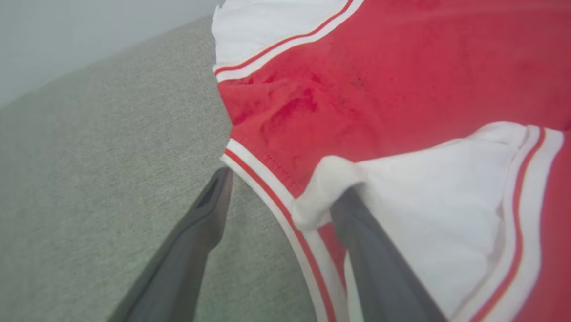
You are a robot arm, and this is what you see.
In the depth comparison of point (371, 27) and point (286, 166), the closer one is point (286, 166).
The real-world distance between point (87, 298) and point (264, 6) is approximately 0.274 m.
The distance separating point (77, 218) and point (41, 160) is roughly 0.080 m.
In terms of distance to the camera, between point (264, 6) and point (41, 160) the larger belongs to point (264, 6).
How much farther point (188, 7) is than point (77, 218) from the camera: 0.257 m.
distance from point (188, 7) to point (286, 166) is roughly 0.421 m
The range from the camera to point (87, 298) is 0.131 m.
